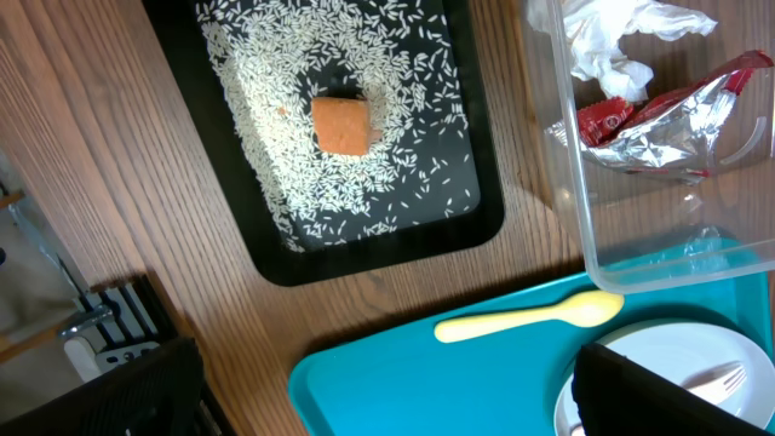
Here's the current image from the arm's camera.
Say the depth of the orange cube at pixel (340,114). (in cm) 26.4
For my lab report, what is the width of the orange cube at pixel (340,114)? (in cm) 3.8
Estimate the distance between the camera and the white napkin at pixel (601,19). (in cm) 22.1
